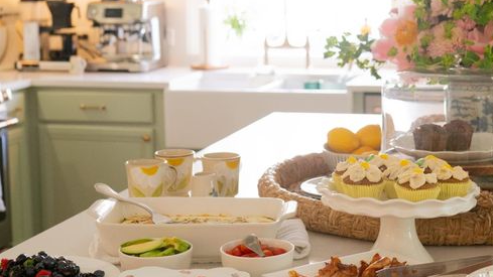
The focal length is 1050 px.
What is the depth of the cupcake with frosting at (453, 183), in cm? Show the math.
Opposite edges: (444, 162), (444, 200)
Actual span ≈ 6.0 cm
Apparent span = 200 - 162 = 38 px
Distance from the camera = focal length · actual span / apparent span = 1050 · 6.0 / 38 = 165.8 cm
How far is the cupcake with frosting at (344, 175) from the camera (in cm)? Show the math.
Opposite edges: (351, 156), (351, 194)
Actual span ≈ 6.3 cm
Apparent span = 194 - 156 = 38 px
Distance from the camera = focal length · actual span / apparent span = 1050 · 6.3 / 38 = 174.1 cm
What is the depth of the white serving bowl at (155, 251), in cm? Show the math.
Opposite edges: (118, 254), (192, 252)
Actual span ≈ 11.5 cm
Apparent span = √((192 - 118)² + (254 - 252)²) = 74 px
Distance from the camera = focal length · actual span / apparent span = 1050 · 11.5 / 74 = 163.2 cm
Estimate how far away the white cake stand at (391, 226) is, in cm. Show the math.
Opposite edges: (317, 187), (479, 192)
Actual span ≈ 25.7 cm
Apparent span = √((479 - 317)² + (192 - 187)²) = 162 px
Distance from the camera = focal length · actual span / apparent span = 1050 · 25.7 / 162 = 166.6 cm
